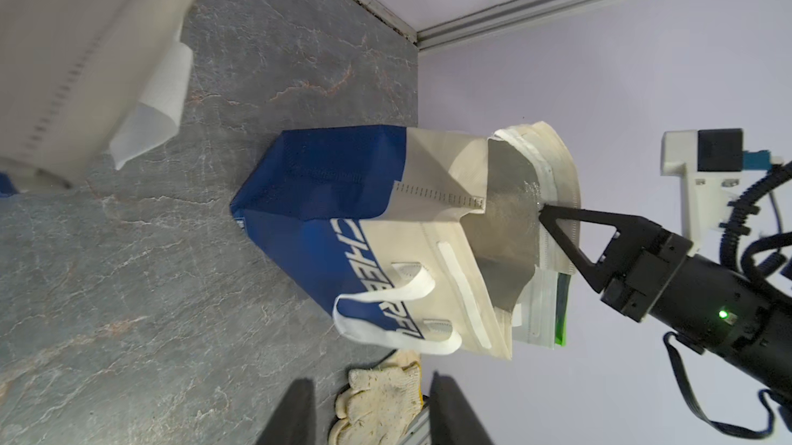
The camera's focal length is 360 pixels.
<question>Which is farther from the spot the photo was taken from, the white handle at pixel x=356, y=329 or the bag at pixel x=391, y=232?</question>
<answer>My answer is the white handle.</answer>
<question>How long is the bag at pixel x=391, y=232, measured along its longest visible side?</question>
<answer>That's around 31.9 centimeters.</answer>
